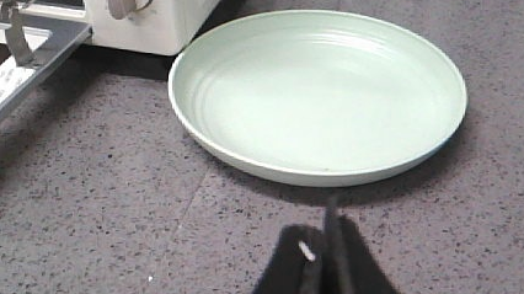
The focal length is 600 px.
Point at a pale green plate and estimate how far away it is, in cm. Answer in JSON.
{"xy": [319, 95], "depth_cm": 43.0}
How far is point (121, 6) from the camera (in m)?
0.38
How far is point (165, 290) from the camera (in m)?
0.29
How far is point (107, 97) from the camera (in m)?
0.42
